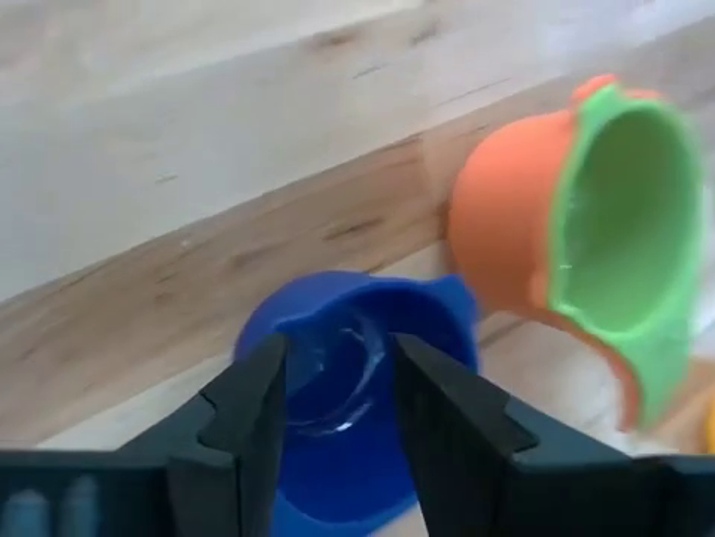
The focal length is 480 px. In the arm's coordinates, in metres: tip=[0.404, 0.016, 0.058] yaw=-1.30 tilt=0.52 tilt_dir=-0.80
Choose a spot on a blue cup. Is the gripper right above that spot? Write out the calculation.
Blue cup: pixel (365, 487)
Where the gripper would land: (250, 310)
Gap right in the image: about 0.028 m
Gap up in the image: about -0.057 m
Image right, in the arm's axes = (cos(yaw), sin(yaw)) = (cos(-1.30), sin(-1.30)) = (0.267, -0.964)
Image up, in the arm's axes = (-sin(yaw), cos(yaw)) = (0.964, 0.267)
Move = gap right * image right + gap up * image up = 0.028 * (0.267, -0.964) + (-0.057) * (0.964, 0.267) = (-0.047, -0.042) m
Goal = tip + move = (0.404, 0.016) + (-0.047, -0.042) = (0.357, -0.026) m
Distance to move = sqrt((-0.047)^2 + (-0.042)^2) = 0.063 m
Lined up (within 0.02 m)? 0.063 >= 0.02, so no
